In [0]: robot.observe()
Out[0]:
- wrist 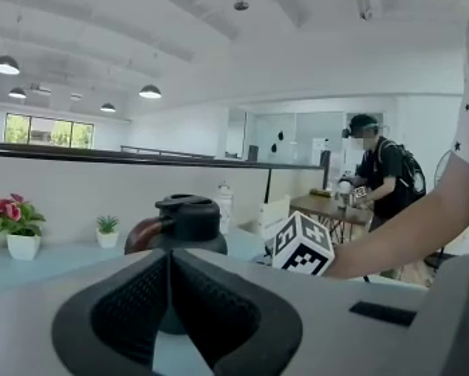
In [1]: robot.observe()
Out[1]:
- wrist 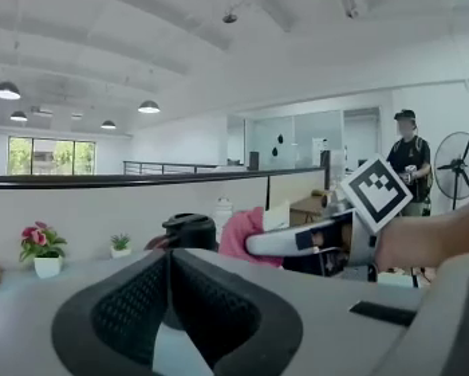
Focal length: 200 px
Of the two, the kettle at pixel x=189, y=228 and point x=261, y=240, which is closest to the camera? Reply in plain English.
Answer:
Out of the kettle at pixel x=189, y=228 and point x=261, y=240, closest to the camera is point x=261, y=240.
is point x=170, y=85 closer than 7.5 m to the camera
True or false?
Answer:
true
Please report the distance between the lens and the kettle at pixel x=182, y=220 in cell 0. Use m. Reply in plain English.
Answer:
The camera sees the kettle at pixel x=182, y=220 in cell 0 at a depth of 0.29 m.
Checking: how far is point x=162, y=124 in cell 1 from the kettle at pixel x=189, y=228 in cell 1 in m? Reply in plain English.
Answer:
In the real scene, point x=162, y=124 in cell 1 and the kettle at pixel x=189, y=228 in cell 1 are separated by 5.68 m, point to point.
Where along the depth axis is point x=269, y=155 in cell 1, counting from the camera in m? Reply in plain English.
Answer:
The camera sees point x=269, y=155 in cell 1 at a depth of 5.68 m.
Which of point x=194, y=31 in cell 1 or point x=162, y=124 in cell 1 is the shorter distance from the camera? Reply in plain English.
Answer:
When point x=194, y=31 in cell 1 and point x=162, y=124 in cell 1 are compared by distance to the camera, the closer is point x=194, y=31 in cell 1.
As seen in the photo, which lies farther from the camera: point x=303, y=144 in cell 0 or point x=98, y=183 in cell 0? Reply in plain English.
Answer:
Of point x=303, y=144 in cell 0 and point x=98, y=183 in cell 0, the more distant from the viewpoint is point x=303, y=144 in cell 0.
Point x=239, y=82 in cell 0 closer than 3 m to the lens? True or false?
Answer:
false
